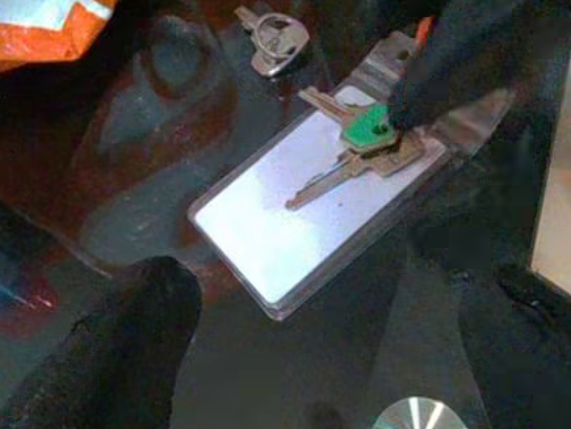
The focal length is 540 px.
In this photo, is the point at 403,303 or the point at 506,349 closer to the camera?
the point at 506,349

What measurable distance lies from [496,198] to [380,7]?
0.248 feet

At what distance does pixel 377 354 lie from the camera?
0.170 m

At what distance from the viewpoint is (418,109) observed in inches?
5.85

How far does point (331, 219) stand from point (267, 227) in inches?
0.91

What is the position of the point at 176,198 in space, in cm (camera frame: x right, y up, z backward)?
(-4.5, 0.6, -22.3)

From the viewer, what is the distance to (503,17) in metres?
0.112

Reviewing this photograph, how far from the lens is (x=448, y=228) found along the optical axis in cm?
18.4

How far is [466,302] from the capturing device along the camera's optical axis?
3.97 inches

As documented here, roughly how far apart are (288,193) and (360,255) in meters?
0.034

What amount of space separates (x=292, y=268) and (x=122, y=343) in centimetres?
11.3

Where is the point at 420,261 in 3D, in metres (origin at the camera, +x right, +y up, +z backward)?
(0.046, -0.016, -0.181)

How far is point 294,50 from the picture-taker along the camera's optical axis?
232 millimetres

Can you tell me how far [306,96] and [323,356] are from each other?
0.320 feet

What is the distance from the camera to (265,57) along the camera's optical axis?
238mm

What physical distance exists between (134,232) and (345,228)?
92 millimetres

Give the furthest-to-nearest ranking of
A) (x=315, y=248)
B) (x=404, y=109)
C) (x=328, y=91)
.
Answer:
1. (x=328, y=91)
2. (x=315, y=248)
3. (x=404, y=109)

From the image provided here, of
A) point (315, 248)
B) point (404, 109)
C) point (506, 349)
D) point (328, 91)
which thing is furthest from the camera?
point (328, 91)

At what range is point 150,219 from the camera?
222mm

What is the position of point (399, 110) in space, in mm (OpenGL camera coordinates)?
(32, 29, -152)

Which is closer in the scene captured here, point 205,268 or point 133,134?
point 205,268

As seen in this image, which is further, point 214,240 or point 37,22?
point 37,22

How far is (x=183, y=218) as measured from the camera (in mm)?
217
